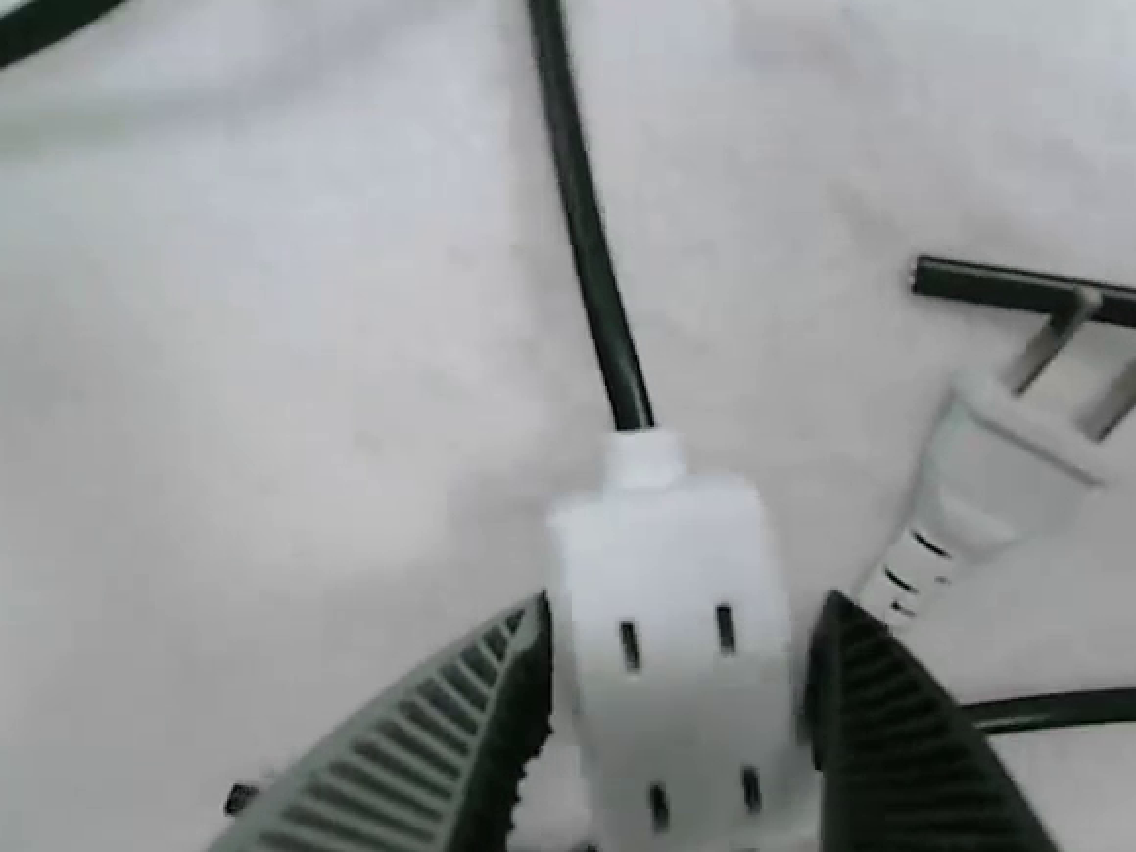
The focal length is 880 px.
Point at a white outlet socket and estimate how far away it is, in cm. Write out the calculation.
Pixel: (664, 572)
Opposite edges: (561, 665), (792, 630)
Size in the image = √((792 - 561)² + (665 - 630)²) = 234 px
True size ≈ 3.0 cm
Distance from the camera = focal length · true size / size in the image = 880 · 3.0 / 234 = 11.3 cm
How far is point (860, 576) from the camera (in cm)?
14.0
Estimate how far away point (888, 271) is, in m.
0.125
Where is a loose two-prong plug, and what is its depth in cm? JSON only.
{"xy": [995, 467], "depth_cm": 13.3}
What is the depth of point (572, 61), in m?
0.119
